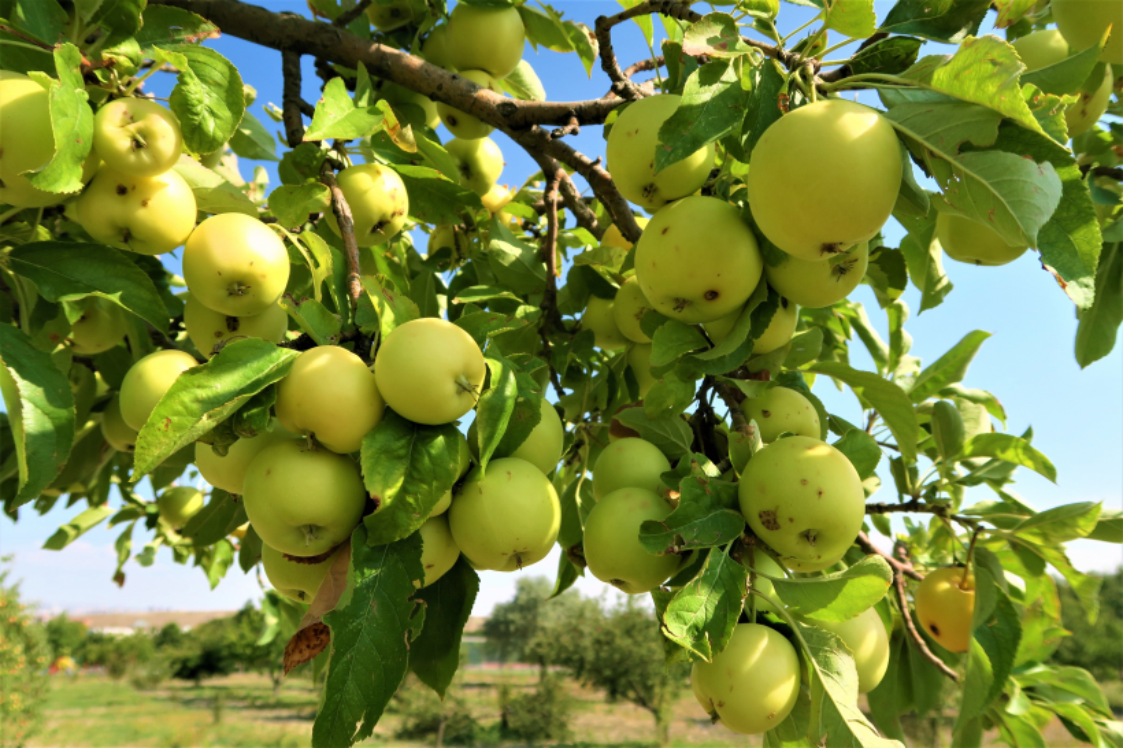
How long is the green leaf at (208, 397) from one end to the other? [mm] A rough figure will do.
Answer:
78 mm
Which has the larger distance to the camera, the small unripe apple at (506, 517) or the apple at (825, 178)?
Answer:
the small unripe apple
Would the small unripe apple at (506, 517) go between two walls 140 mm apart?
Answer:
yep
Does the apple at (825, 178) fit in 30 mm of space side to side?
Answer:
nope
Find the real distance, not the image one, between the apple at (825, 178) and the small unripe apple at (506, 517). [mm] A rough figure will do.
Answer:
208 mm
